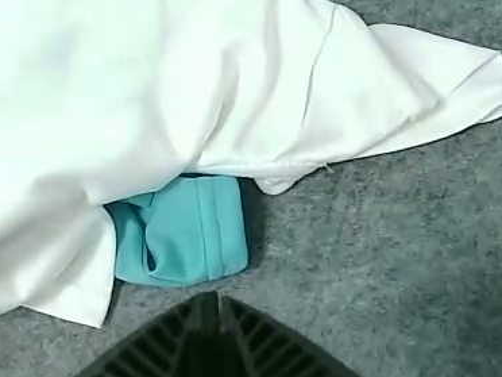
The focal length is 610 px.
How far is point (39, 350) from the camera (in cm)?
27.1
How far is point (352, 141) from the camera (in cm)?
25.4
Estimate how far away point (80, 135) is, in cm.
24.1
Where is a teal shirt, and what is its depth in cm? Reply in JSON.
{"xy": [182, 233], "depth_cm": 25.6}
